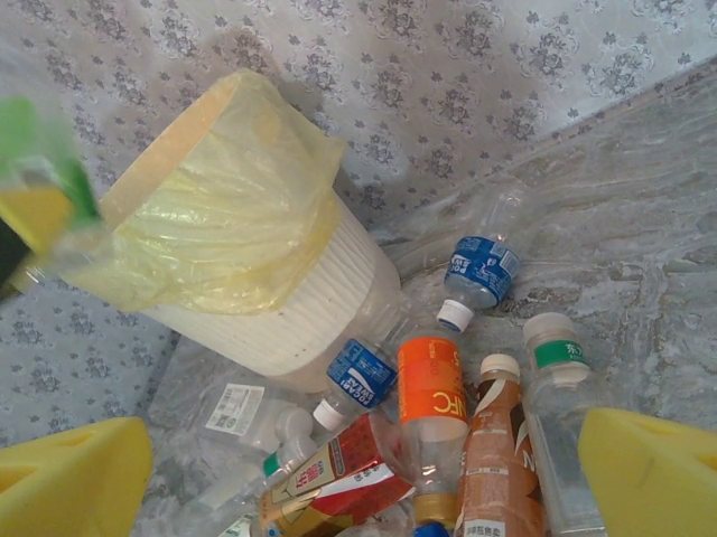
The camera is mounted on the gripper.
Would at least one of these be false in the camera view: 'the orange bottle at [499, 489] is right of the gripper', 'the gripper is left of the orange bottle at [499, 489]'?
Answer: No
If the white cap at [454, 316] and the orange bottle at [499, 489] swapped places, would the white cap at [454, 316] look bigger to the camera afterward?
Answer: Yes
